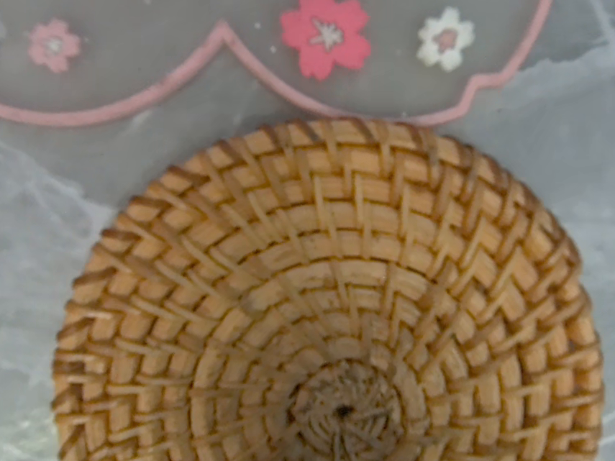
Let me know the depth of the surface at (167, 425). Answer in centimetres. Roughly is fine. 10 cm
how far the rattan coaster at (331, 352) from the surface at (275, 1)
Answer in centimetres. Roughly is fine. 6 cm
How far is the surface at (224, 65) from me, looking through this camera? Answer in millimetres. 89 mm
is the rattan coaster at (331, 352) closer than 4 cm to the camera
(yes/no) No
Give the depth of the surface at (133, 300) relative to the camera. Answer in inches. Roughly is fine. 4 in
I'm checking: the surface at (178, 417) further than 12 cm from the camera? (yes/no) No
